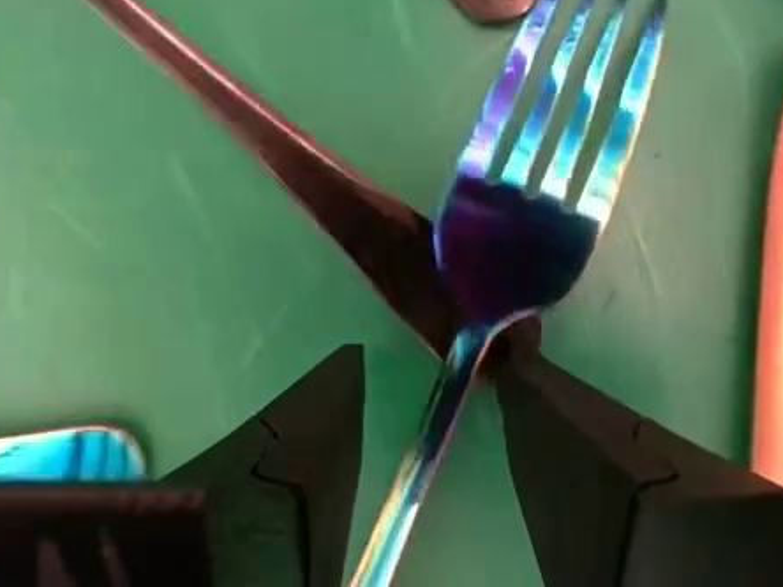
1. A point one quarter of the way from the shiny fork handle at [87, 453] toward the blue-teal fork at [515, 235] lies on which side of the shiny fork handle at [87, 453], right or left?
Right
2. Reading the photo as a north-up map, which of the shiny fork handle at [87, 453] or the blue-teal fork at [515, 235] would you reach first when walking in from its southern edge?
The shiny fork handle
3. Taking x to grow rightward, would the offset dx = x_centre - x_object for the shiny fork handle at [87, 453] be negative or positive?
Positive
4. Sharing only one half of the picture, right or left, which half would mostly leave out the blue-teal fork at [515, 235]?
Left
